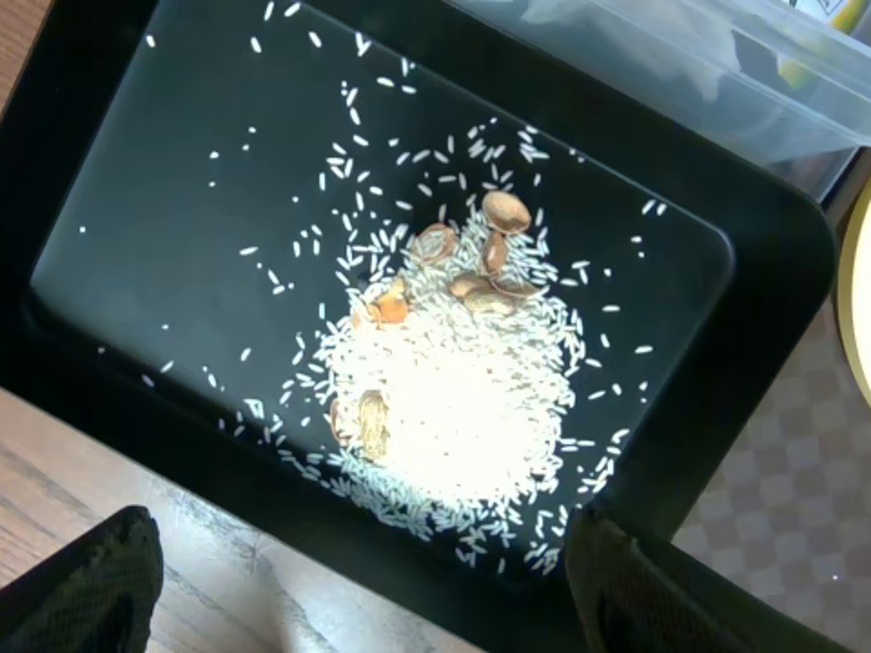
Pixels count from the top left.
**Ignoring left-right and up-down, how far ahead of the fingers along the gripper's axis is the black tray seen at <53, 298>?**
156 millimetres

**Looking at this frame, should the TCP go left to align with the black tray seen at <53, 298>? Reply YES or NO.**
YES

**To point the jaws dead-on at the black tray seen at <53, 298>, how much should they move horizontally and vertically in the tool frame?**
left by 127 millimetres, down by 25 millimetres

